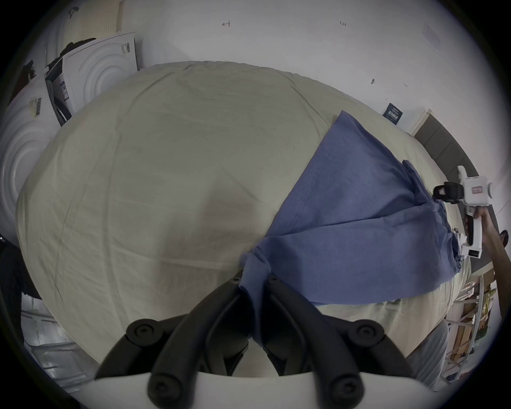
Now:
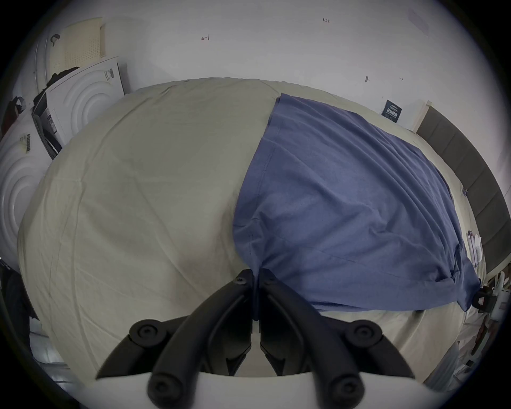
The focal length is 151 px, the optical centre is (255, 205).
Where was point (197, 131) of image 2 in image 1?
[237, 102]
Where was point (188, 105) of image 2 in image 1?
[219, 82]
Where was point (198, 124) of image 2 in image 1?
[236, 98]
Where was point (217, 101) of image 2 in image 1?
[245, 82]
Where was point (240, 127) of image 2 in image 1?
[272, 106]
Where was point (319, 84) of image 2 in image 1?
[328, 80]
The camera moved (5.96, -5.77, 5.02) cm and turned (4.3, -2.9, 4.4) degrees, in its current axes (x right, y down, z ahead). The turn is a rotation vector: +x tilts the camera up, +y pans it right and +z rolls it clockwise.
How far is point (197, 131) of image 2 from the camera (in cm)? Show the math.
Same point in image 1: (237, 102)
Lens distortion: too large to triangulate
Depth by eye ≈ 22.4 cm
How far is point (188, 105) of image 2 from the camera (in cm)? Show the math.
Same point in image 1: (219, 82)
Lens distortion: too large to triangulate
Depth by eye ≈ 30.2 cm
